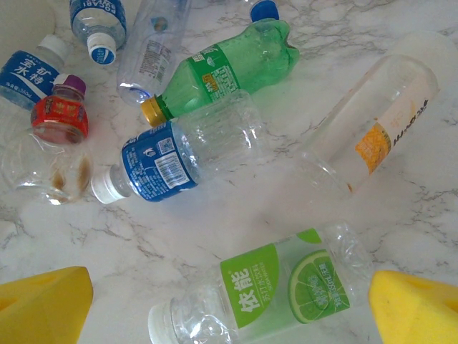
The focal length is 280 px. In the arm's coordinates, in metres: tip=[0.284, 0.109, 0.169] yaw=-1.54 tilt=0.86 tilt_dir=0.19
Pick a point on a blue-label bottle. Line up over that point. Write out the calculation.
Blue-label bottle: at (183, 153)
Where the gripper would land: (259, 291)
Gap right in the picture ≈ -0.058 m
Gap up in the picture ≈ 0.104 m
Picture right, in the arm's axes = (cos(yaw), sin(yaw)) = (cos(-1.54), sin(-1.54)) = (0.031, -1.000)
Picture up, in the arm's axes = (-sin(yaw), cos(yaw)) = (1.000, 0.031)
Move = gap right × picture right + gap up × picture up = -0.058 × (0.031, -1.000) + 0.104 × (1.000, 0.031) = (0.102, 0.061) m
Goal = tip + move = (0.284, 0.109) + (0.102, 0.061) = (0.386, 0.170) m
Distance to move = √(0.102² + 0.061²) = 0.119 m
Already lined up (within 0.02 m)? 0.119 ≥ 0.02, so no
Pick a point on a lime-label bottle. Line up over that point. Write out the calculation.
Lime-label bottle: at (286, 286)
Where the gripper would land: (259, 291)
Gap right in the picture ≈ 0.017 m
Gap up in the picture ≈ 0.003 m
Picture right, in the arm's axes = (cos(yaw), sin(yaw)) = (cos(-1.54), sin(-1.54)) = (0.031, -1.000)
Picture up, in the arm's axes = (-sin(yaw), cos(yaw)) = (1.000, 0.031)
Move = gap right × picture right + gap up × picture up = 0.017 × (0.031, -1.000) + 0.003 × (1.000, 0.031) = (0.004, -0.017) m
Goal = tip + move = (0.284, 0.109) + (0.004, -0.017) = (0.288, 0.092) m
Distance to move = √(0.004² + (-0.017)²) = 0.017 m
Already lined up (within 0.02 m)? 0.017 < 0.02, so yes
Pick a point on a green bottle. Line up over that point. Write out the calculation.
Green bottle: at (222, 72)
Where the gripper would land: (259, 291)
Gap right in the picture ≈ -0.026 m
Gap up in the picture ≈ 0.183 m
Picture right, in the arm's axes = (cos(yaw), sin(yaw)) = (cos(-1.54), sin(-1.54)) = (0.031, -1.000)
Picture up, in the arm's axes = (-sin(yaw), cos(yaw)) = (1.000, 0.031)
Move = gap right × picture right + gap up × picture up = -0.026 × (0.031, -1.000) + 0.183 × (1.000, 0.031) = (0.182, 0.032) m
Goal = tip + move = (0.284, 0.109) + (0.182, 0.032) = (0.466, 0.141) m
Distance to move = √(0.182² + 0.032²) = 0.185 m
Already lined up (within 0.02 m)? 0.185 ≥ 0.02, so no
